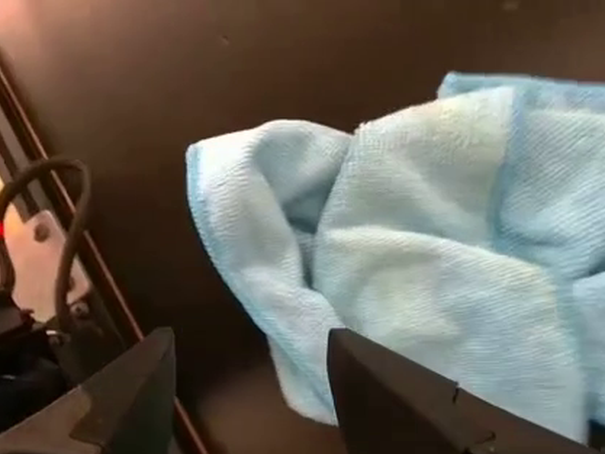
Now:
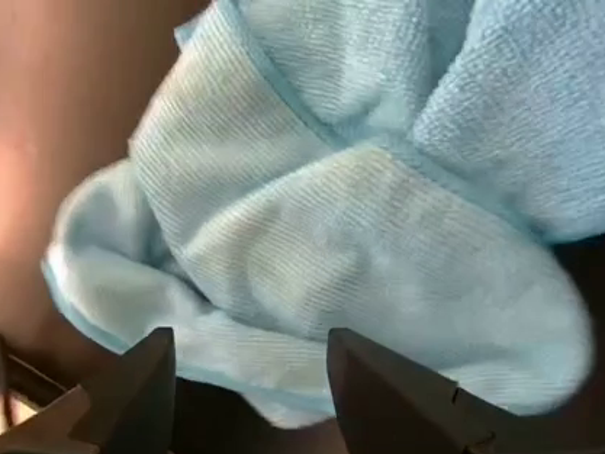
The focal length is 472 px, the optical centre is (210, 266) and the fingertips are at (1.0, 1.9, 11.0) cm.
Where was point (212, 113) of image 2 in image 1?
[444, 157]
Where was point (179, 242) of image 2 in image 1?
[330, 223]
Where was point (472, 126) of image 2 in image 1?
out of view
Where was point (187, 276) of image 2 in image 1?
[312, 250]
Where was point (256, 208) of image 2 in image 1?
[416, 246]
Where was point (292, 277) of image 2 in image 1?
[400, 312]
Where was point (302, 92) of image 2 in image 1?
[508, 195]
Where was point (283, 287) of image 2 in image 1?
[387, 314]
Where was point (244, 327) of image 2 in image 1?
[336, 318]
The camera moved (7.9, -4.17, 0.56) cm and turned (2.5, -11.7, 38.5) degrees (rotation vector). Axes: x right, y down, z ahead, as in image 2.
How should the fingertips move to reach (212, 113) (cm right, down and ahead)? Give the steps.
In image 1: (444, 157)
Lens distortion: small
With the camera's turn undone = (444, 157) rotated by (-2.5, 11.7, -38.5) degrees = (436, 1)
Shift in x = 436 - 212 = 224 px
Pixels from centre = 436 - 210 = 226 px
Depth = (focal length × move right - pixels from centre × move ahead) / shift = (472 × 7.9 - 226 × 0.56) / 224 = (3728.8 - 126.56) / 224 = 3602.24 / 224 = 16.1 cm
Right of the camera = (x - centre x) × depth / focal length = (212 - 210) × 16.1 / 472 = 0.1 cm
Down from the camera = (y - centre y) × depth / focal length = (113 - 266) × 16.1 / 472 = -5.2 cm
Offset = (right, down, depth) - fingertips = (0.1, -5.2, 16.1) - (1.0, 1.9, 11.0) = (-0.9, -7.1, 5.1) cm
Between the fingers? no
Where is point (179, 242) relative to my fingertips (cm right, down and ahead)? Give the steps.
In image 1: (330, 223)
Lens distortion: small
With the camera's turn undone = (330, 223) rotated by (-2.5, 11.7, -38.5) degrees = (380, 138)
Shift in x = 380 - 179 = 201 px
Pixels from centre = 380 - 210 = 170 px
Depth = (focal length × move right - pixels from centre × move ahead) / shift = (472 × 7.9 - 170 × 0.56) / 201 = (3728.8 - 95.2) / 201 = 3633.6 / 201 = 18.1 cm
Right of the camera = (x - centre x) × depth / focal length = (179 - 210) × 18.1 / 472 = -1.2 cm
Down from the camera = (y - centre y) × depth / focal length = (242 - 266) × 18.1 / 472 = -0.9 cm
Offset = (right, down, depth) - fingertips = (-1.2, -0.9, 18.1) - (1.0, 1.9, 11.0) = (-2.2, -2.8, 7.1) cm
Between the fingers? no
